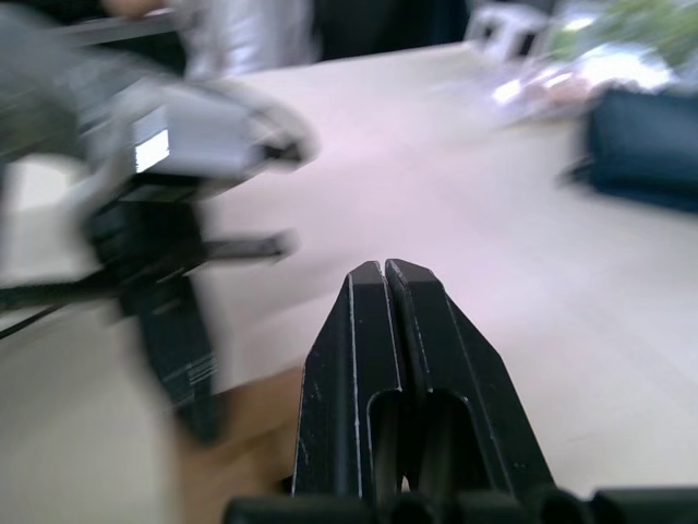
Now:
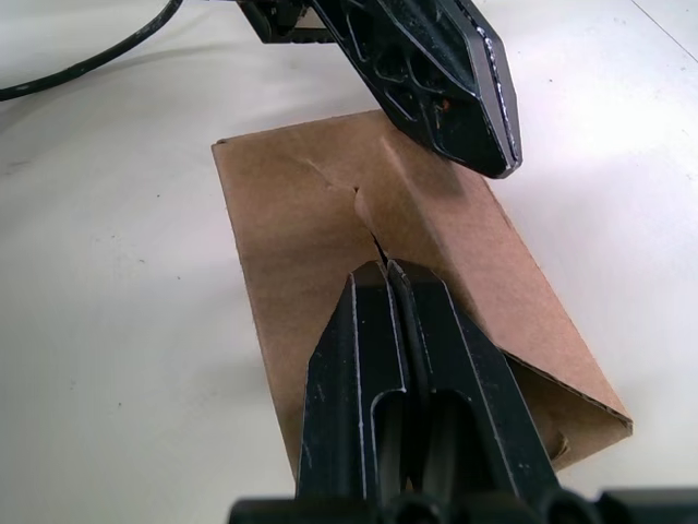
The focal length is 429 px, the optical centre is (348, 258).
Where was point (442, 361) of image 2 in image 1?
on the gripper
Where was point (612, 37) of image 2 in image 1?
[474, 267]
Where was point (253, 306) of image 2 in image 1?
out of view
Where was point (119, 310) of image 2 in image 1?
out of view
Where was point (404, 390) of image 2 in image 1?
on the gripper
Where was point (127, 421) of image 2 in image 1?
out of view
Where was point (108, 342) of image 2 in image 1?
out of view
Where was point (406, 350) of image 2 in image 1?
on the gripper
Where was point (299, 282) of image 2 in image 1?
out of view
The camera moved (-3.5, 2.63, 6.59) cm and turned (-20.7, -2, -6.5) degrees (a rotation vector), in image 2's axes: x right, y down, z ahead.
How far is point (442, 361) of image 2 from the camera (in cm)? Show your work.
Same point in image 1: it moves with the camera, so can't triangulate
Depth by eye ≈ 6.5 cm
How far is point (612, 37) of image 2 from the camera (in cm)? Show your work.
Same point in image 1: (474, 267)
Lens distortion: small
With the camera's turn undone = (474, 267) rotated by (20.7, 2, 6.5) degrees = (505, 122)
Parallax in x = 505 − 612 = -107 px
Pixels from centre = 505 − 348 = 157 px
Depth = (focal length × move right − pixels from centre × move ahead) / parallax = (429 × (-3.5) − 157 × 6.59) / (-107) = (-1501.5 − 1034.63) / (-107) = -2536.13 / (-107) = 23.7 cm
